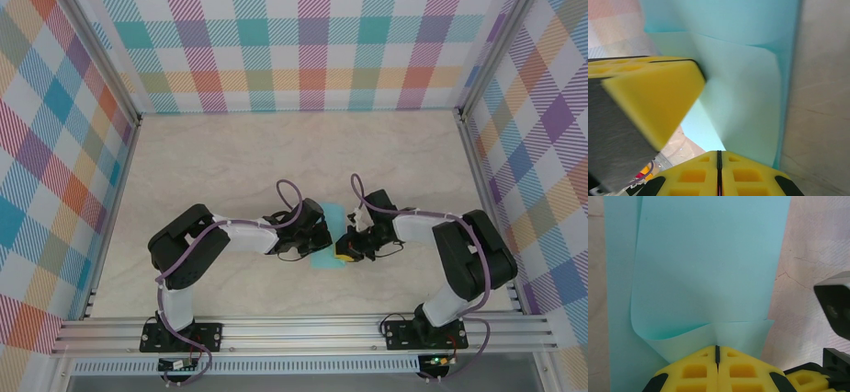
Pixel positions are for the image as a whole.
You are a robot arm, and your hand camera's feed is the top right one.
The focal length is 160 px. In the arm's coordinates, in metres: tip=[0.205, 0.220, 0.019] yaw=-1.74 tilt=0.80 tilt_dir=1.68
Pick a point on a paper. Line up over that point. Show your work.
Paper: pixel (752, 102)
Spot straight below the gripper: (733, 146)
Offset right in the picture: about 0.008 m
Offset up in the picture: about 0.041 m
Picture right, in the arm's axes = (cos(yaw), sin(yaw)) = (cos(-1.74), sin(-1.74)) = (-0.168, -0.986)
Picture up, in the arm's axes = (-sin(yaw), cos(yaw)) = (0.986, -0.168)
Move = offset right * picture right + offset up * picture up = 0.008 * (-0.168, -0.986) + 0.041 * (0.986, -0.168) = (0.039, -0.015) m
Goal = tip + move = (0.205, 0.220) + (0.039, -0.015) = (0.244, 0.205) m
Distance to move = sqrt(0.039^2 + (-0.015)^2) = 0.042 m
Lined up before moving (within 0.02 m)? 0.042 >= 0.02, so no
